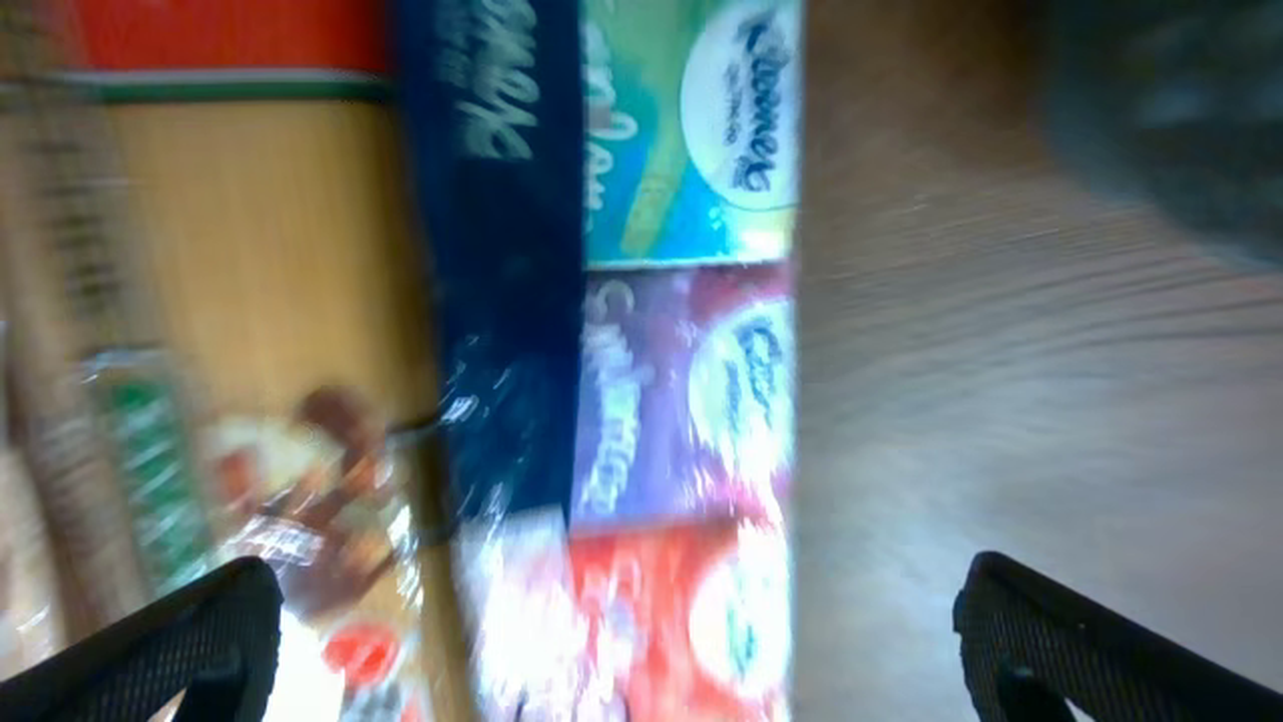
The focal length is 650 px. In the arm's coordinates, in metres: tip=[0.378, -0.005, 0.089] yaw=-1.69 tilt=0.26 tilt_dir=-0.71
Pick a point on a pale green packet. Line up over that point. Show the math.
Pale green packet: pixel (692, 61)
Spot straight below the gripper: (612, 477)
Offset right in the image ≈ 0.014 m
Offset up in the image ≈ 0.079 m
Image right, in the arm's axes = (cos(yaw), sin(yaw)) = (cos(-1.69), sin(-1.69)) = (-0.119, -0.993)
Image up, in the arm's axes = (-sin(yaw), cos(yaw)) = (0.993, -0.119)
Move = offset right × image right + offset up × image up = 0.014 × (-0.119, -0.993) + 0.079 × (0.993, -0.119) = (0.077, -0.023) m
Target = tip + move = (0.378, -0.005) + (0.077, -0.023) = (0.455, -0.028) m
Length of the move = √(0.077² + (-0.023)²) = 0.080 m
Lined up before the move (within 0.02 m)? 0.080 ≥ 0.02, so no
